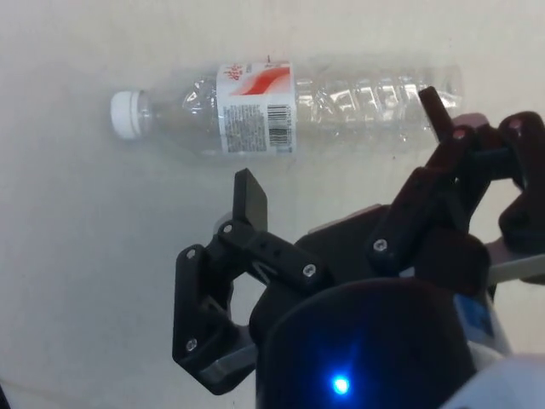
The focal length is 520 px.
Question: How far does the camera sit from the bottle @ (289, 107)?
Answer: Around 317 mm.

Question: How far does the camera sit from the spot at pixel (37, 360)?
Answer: Around 519 mm.

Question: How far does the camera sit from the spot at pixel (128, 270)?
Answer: Around 462 mm.

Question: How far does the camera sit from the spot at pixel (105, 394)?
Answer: Around 548 mm.

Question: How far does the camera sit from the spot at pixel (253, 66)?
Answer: Around 333 mm.

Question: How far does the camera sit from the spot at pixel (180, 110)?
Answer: Around 333 mm.

